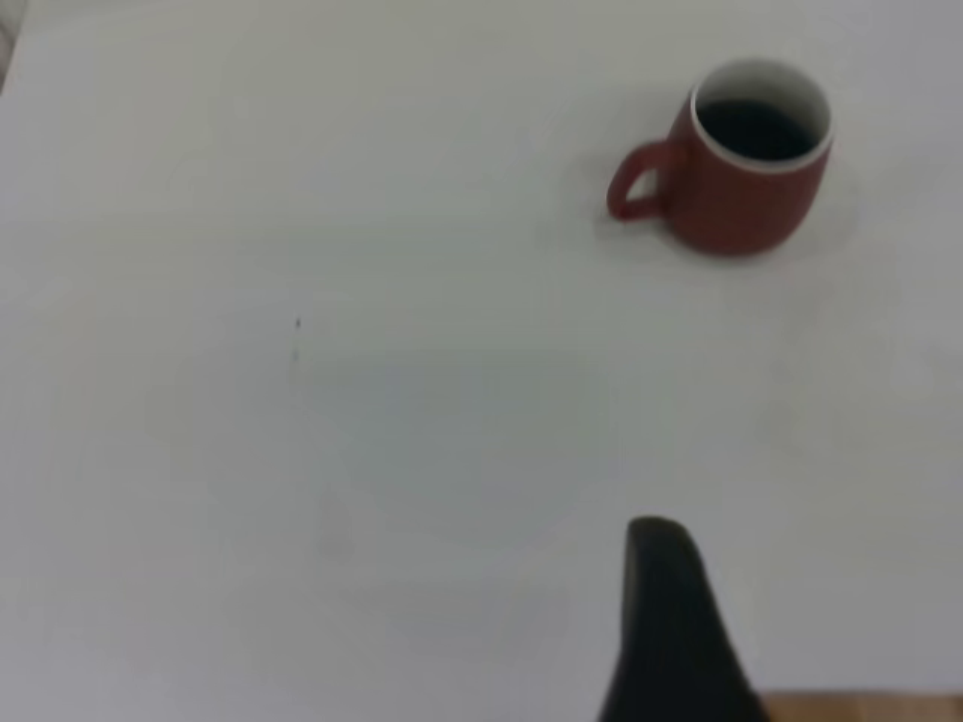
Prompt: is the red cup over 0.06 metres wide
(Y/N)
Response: Y

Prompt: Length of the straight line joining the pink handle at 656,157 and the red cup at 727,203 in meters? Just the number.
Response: 0.047

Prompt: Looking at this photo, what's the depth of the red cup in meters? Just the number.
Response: 0.516

